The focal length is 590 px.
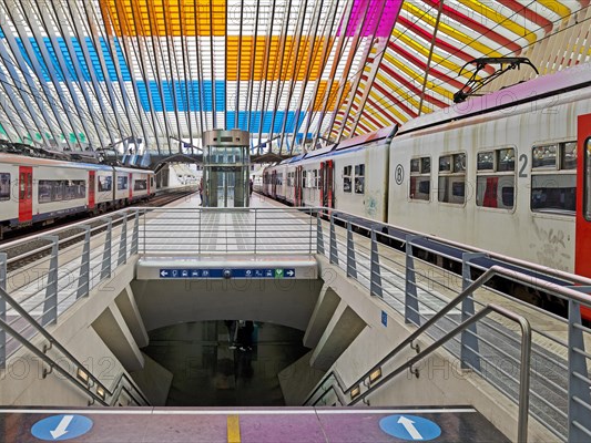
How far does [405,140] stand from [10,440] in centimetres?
1023

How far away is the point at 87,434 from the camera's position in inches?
161

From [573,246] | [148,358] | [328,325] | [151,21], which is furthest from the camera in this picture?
[151,21]

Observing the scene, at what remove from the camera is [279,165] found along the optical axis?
38.4m

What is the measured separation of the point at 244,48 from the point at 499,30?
2091 centimetres

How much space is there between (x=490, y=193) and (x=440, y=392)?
438 centimetres

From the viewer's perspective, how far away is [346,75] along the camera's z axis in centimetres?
3642

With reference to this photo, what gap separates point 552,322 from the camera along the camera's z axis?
6309mm

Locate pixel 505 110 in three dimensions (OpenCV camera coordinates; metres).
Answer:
(3.02, -1.61, 8.45)

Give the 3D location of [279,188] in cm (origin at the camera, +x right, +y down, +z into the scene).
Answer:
(-101, -213, 3825)

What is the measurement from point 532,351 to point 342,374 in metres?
5.29

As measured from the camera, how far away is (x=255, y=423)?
436 cm

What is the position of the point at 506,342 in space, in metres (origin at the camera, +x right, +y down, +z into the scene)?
(1.99, 1.15, 5.55)

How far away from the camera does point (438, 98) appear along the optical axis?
37902 mm

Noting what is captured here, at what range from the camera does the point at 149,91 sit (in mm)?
43750

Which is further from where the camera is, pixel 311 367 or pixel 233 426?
pixel 311 367

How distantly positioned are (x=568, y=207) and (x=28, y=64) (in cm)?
3859

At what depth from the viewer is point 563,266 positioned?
22.4 feet

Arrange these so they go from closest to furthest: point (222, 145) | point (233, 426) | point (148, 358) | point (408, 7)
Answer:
point (233, 426), point (148, 358), point (222, 145), point (408, 7)

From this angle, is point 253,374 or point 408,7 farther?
point 408,7

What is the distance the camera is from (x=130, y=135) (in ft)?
186

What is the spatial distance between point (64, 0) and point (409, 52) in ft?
62.3
